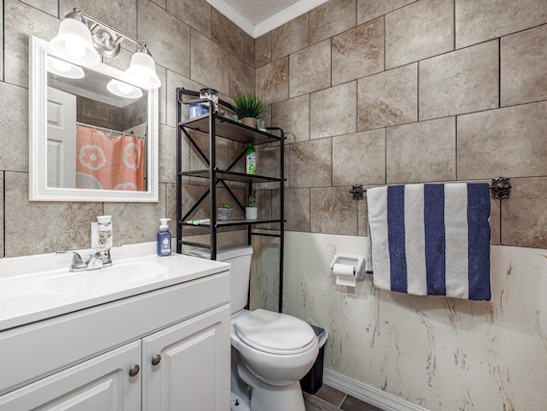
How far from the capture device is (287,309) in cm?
190

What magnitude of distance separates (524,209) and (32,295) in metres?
1.87

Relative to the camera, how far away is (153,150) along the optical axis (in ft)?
4.65

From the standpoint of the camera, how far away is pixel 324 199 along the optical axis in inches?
67.9

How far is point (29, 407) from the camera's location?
2.13 ft

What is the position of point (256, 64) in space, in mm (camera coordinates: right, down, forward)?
(-138, -1099, 2101)

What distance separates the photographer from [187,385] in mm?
1014

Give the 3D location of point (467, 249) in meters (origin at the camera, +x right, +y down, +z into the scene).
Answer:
(0.88, 0.20, 1.24)

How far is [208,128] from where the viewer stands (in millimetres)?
1630

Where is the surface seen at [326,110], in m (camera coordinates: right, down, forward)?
(0.34, -0.61, 1.73)

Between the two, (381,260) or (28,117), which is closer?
(28,117)

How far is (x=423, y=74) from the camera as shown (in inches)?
55.8

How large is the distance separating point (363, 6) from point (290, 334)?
6.19ft

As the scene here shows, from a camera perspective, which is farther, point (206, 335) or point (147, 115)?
point (147, 115)

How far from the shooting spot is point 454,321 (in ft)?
4.37

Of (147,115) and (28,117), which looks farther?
(147,115)

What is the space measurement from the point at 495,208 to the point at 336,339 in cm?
112

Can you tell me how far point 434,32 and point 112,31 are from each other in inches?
61.9

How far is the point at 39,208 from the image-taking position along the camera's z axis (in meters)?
1.07

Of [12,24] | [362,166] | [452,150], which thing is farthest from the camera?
[362,166]

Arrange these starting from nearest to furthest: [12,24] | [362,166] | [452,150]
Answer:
1. [12,24]
2. [452,150]
3. [362,166]

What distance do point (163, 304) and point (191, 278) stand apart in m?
0.14

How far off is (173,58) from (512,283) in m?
2.06
